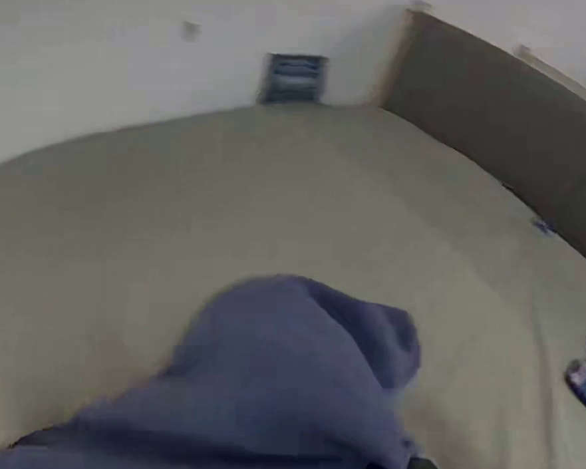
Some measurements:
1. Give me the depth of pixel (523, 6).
120.1 centimeters
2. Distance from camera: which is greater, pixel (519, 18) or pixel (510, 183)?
pixel (519, 18)
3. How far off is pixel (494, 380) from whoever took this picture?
40.5 centimeters
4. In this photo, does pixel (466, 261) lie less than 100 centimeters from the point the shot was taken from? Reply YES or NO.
YES
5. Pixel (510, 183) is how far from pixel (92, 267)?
82.3 centimeters
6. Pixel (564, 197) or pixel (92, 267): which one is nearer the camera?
pixel (92, 267)
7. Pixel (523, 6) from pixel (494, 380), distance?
155.3 centimeters
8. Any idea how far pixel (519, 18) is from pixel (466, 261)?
133.7 centimeters
